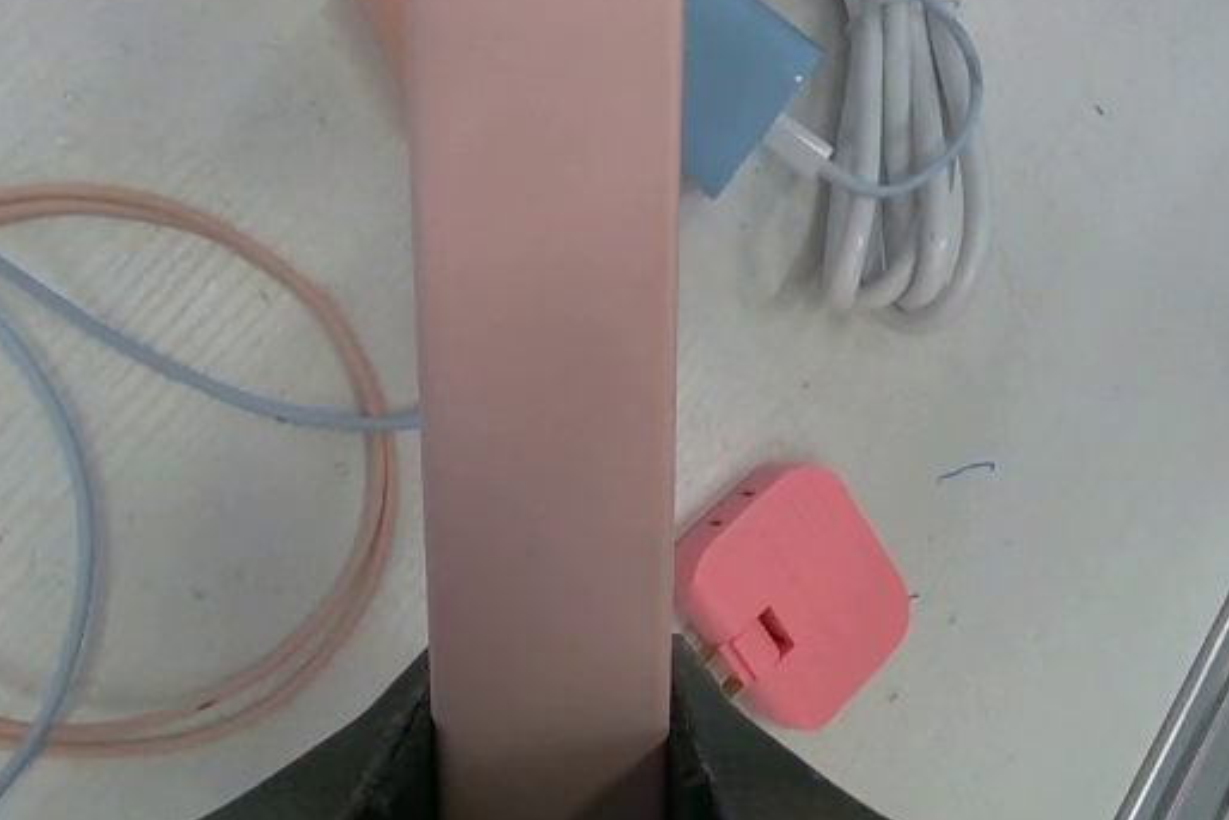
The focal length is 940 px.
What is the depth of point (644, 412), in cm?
9.5
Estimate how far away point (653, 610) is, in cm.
10.0
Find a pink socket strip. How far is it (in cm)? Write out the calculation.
Location: (546, 13)
Endpoints: (424, 480), (670, 480)
Size in pixels = 670 - 424 = 246 px
True size: about 2.5 cm
Distance from the camera = focal length * true size / size in pixels = 940 * 2.5 / 246 = 9.6 cm
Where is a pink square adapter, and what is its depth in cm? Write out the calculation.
Location: (790, 586)
Endpoints: (723, 500), (866, 679)
Size in pixels = sqrt((866 - 723)^2 + (679 - 500)^2) = 229 px
True size: about 6.7 cm
Distance from the camera = focal length * true size / size in pixels = 940 * 6.7 / 229 = 27.5 cm
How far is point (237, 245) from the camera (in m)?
0.210
